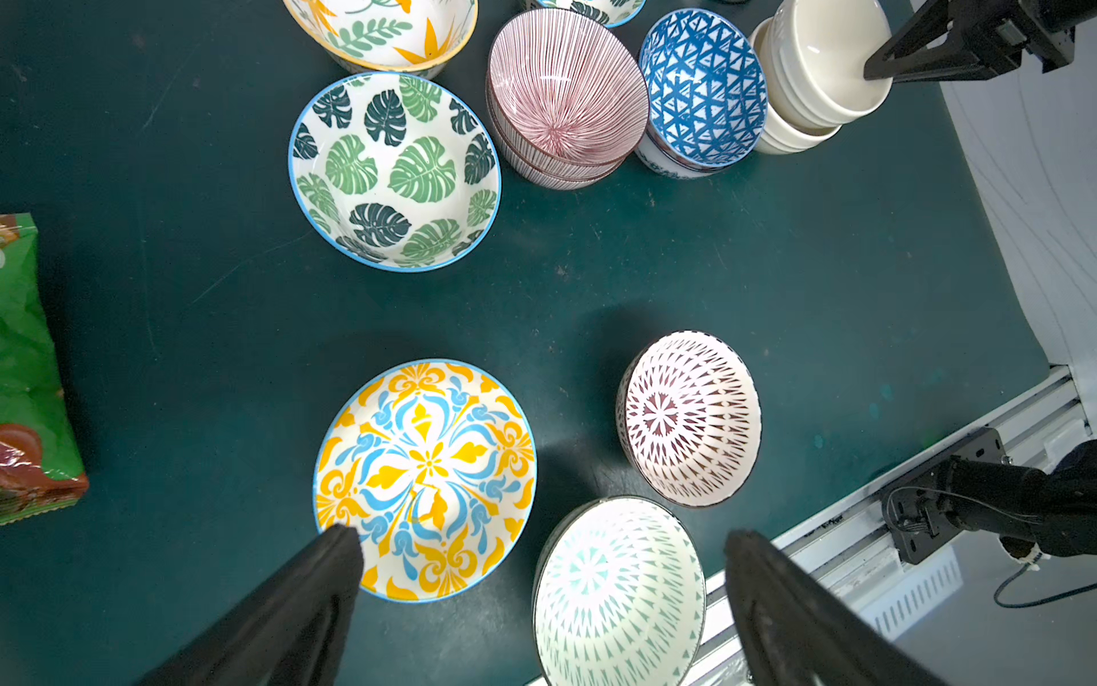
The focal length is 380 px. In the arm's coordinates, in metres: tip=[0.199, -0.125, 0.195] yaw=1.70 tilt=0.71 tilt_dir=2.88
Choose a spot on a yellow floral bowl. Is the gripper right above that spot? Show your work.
Yellow floral bowl: pixel (424, 477)
Spot straight below the gripper: (463, 458)
Offset right in the image ~ -0.025 m
Offset up in the image ~ -0.011 m
Image right, in the arm's axes = (cos(yaw), sin(yaw)) = (cos(1.70), sin(1.70)) = (-0.129, 0.992)
Image up, in the arm's axes = (-sin(yaw), cos(yaw)) = (-0.992, -0.129)
Move = offset right * image right + offset up * image up = -0.025 * (-0.129, 0.992) + (-0.011) * (-0.992, -0.129) = (0.014, -0.023) m
Target = tip + move = (0.199, -0.125) + (0.014, -0.023) = (0.213, -0.148) m
Distance to move = sqrt(0.014**2 + (-0.023)**2) = 0.027 m
Lined up (within 0.02 m)? 0.027 >= 0.02, so no
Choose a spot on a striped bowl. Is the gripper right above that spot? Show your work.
Striped bowl: pixel (565, 79)
Spot straight below the gripper: (463, 458)
Offset right in the image ~ 0.066 m
Offset up in the image ~ 0.262 m
Image right, in the arm's axes = (cos(yaw), sin(yaw)) = (cos(1.70), sin(1.70)) = (-0.129, 0.992)
Image up, in the arm's axes = (-sin(yaw), cos(yaw)) = (-0.992, -0.129)
Move = offset right * image right + offset up * image up = 0.066 * (-0.129, 0.992) + 0.262 * (-0.992, -0.129) = (-0.268, 0.032) m
Target = tip + move = (0.199, -0.125) + (-0.268, 0.032) = (-0.069, -0.093) m
Distance to move = sqrt((-0.268)**2 + 0.032**2) = 0.270 m
Lined up (within 0.02 m)? 0.270 >= 0.02, so no
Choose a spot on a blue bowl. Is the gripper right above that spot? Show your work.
Blue bowl: pixel (699, 60)
Spot straight below the gripper: (463, 458)
Offset right in the image ~ 0.183 m
Offset up in the image ~ 0.301 m
Image right, in the arm's axes = (cos(yaw), sin(yaw)) = (cos(1.70), sin(1.70)) = (-0.129, 0.992)
Image up, in the arm's axes = (-sin(yaw), cos(yaw)) = (-0.992, -0.129)
Move = offset right * image right + offset up * image up = 0.183 * (-0.129, 0.992) + 0.301 * (-0.992, -0.129) = (-0.322, 0.143) m
Target = tip + move = (0.199, -0.125) + (-0.322, 0.143) = (-0.123, 0.018) m
Distance to move = sqrt((-0.322)**2 + 0.143**2) = 0.352 m
Lined up (within 0.02 m)? 0.352 >= 0.02, so no
